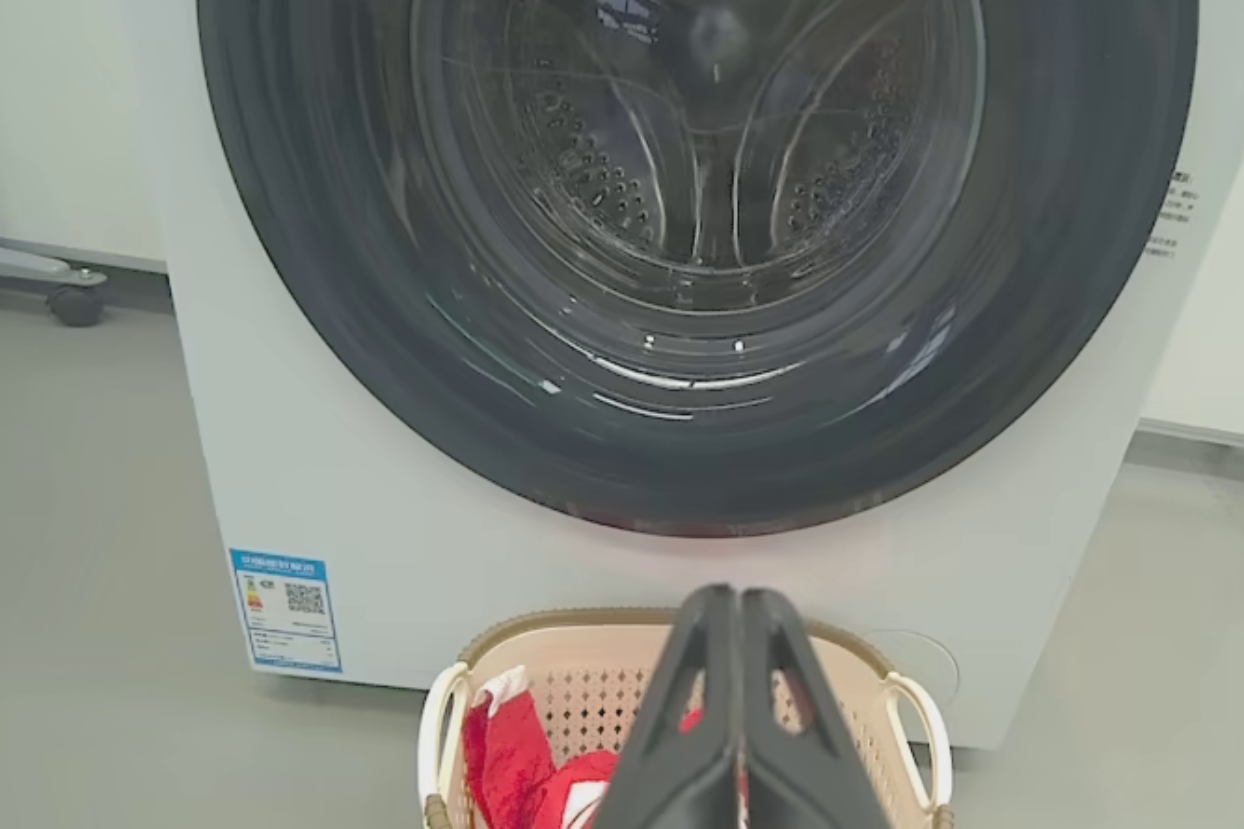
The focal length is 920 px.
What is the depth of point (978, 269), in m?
0.50
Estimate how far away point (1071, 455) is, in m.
0.58
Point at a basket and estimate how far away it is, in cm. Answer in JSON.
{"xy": [585, 651], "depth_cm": 62.5}
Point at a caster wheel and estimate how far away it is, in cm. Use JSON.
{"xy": [73, 300], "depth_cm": 105.8}
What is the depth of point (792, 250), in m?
0.56
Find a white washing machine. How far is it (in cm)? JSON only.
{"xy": [701, 114], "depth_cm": 53.6}
